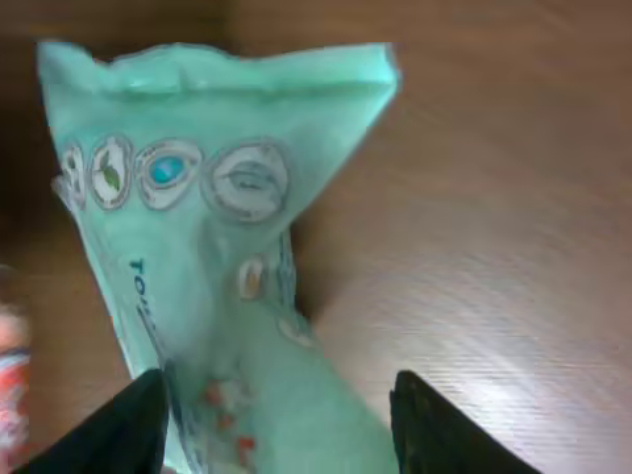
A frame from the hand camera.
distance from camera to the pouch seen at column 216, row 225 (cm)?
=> 9.0 centimetres.
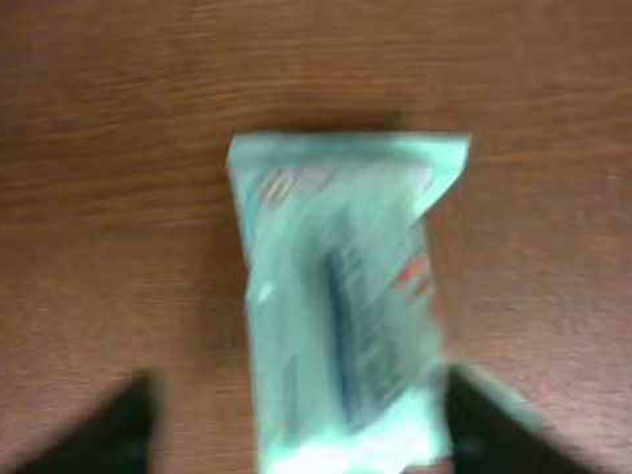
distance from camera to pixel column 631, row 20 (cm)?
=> 17.5 centimetres.
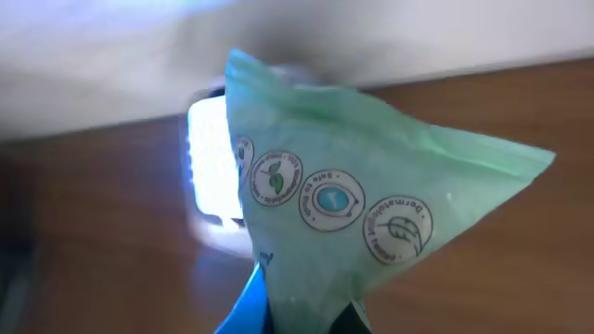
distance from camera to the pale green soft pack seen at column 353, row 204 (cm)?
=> 8.1 centimetres.
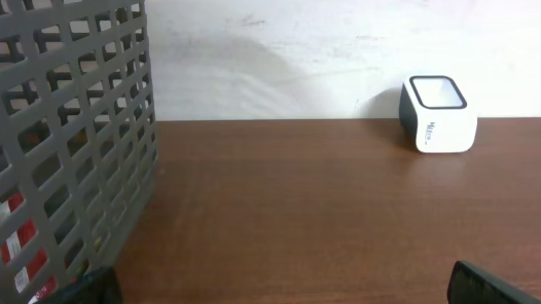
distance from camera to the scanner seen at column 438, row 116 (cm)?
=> 48.3 centimetres.
